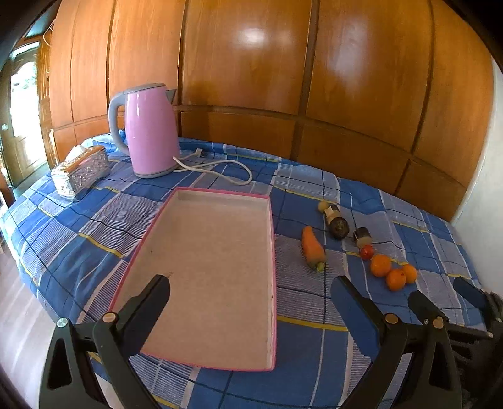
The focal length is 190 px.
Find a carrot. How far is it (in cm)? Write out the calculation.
Position in the image: (312, 247)
Opposite edges: (302, 254), (321, 245)
Span in the image = √((321 - 302)² + (254 - 245)²) = 21 px
Physical span ≈ 3.4 cm
Depth = focal length · physical span / span in the image = 190 · 3.4 / 21 = 30.8 cm
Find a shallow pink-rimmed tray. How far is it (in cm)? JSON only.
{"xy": [270, 251], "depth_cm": 27.1}
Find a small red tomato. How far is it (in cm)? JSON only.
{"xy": [367, 251], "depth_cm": 30.4}
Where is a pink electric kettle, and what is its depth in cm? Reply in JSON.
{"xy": [150, 132], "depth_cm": 39.1}
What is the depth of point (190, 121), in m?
0.554
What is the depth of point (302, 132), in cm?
51.0
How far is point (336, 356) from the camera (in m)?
0.174
